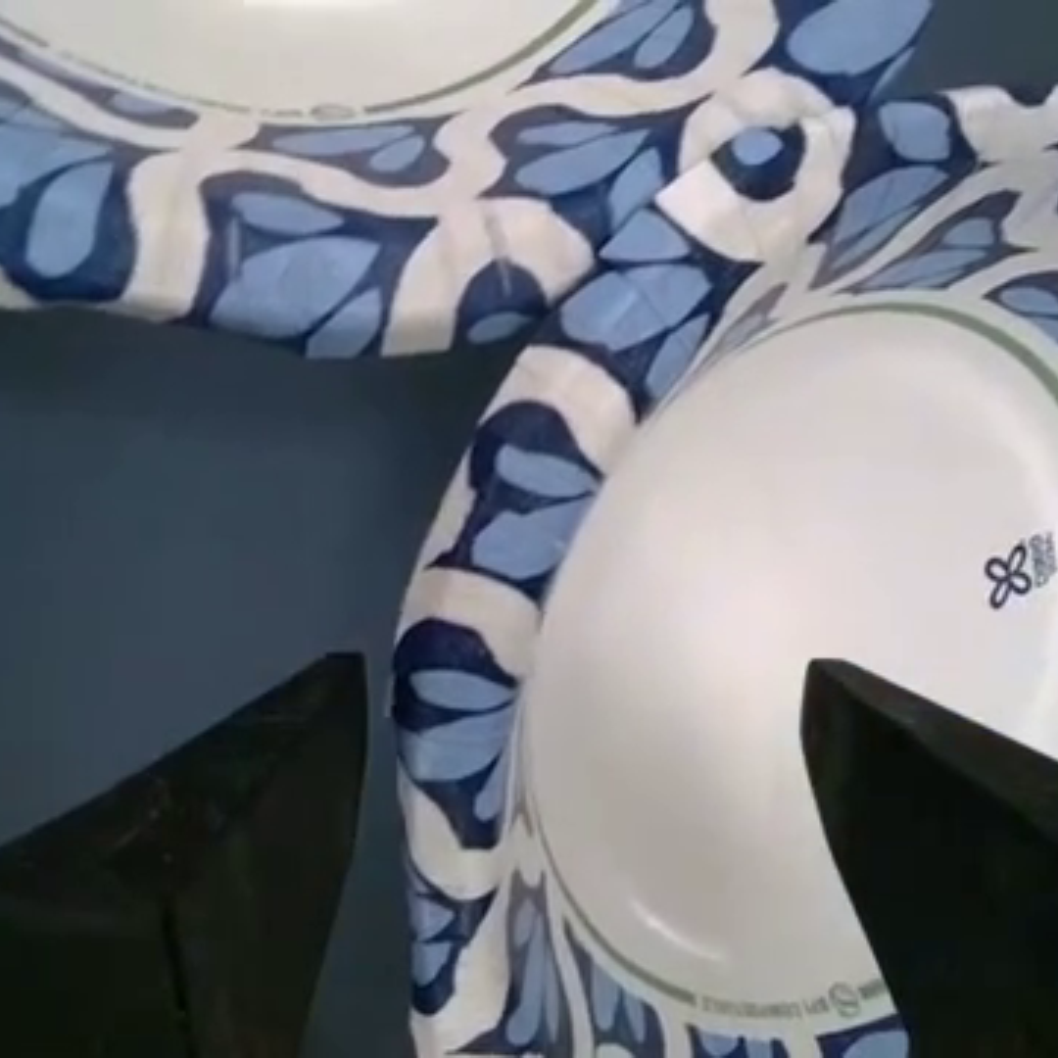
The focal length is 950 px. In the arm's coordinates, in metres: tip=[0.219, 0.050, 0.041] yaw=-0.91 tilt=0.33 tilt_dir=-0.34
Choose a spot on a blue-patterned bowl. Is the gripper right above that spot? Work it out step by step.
Blue-patterned bowl: pixel (377, 230)
Spot straight below the gripper: (462, 577)
Gap right in the picture ~ -0.023 m
Gap up in the picture ~ 0.051 m
Picture right, in the arm's axes = (cos(yaw), sin(yaw)) = (cos(-0.91), sin(-0.91)) = (0.614, -0.790)
Picture up, in the arm's axes = (-sin(yaw), cos(yaw)) = (0.790, 0.614)
Move = gap right * picture right + gap up * picture up = -0.023 * (0.614, -0.790) + 0.051 * (0.790, 0.614) = (0.026, 0.049) m
Goal = tip + move = (0.219, 0.050) + (0.026, 0.049) = (0.245, 0.099) m
Distance to move = sqrt(0.026**2 + 0.049**2) = 0.055 m
Lined up (within 0.02 m)? 0.055 >= 0.02, so no
